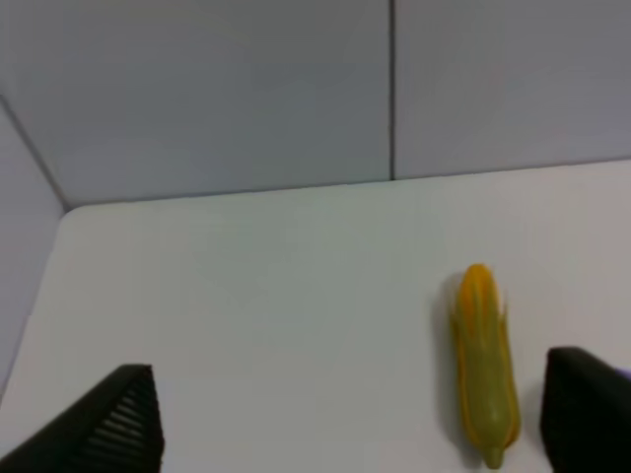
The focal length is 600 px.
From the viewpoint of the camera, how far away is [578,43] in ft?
1.966

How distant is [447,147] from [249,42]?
0.256 metres

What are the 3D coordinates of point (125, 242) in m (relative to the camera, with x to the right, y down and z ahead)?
(-0.210, 0.011, 0.669)

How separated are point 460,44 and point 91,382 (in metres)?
0.473

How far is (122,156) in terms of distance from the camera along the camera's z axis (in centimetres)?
65.3

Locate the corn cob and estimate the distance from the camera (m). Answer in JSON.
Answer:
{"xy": [484, 365], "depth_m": 0.500}

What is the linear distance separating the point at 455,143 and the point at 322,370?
0.302 metres

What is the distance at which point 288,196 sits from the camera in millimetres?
704

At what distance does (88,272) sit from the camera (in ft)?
2.111

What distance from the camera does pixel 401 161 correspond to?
2.262 feet

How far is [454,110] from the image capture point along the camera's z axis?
25.39 inches

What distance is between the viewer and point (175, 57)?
1.855 ft

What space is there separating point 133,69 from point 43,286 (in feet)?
0.811

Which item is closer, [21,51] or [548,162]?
[21,51]

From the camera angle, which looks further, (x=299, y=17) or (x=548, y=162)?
(x=548, y=162)

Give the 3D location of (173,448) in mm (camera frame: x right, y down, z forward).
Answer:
(-118, 180, 504)

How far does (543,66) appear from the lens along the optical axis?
2.016 feet
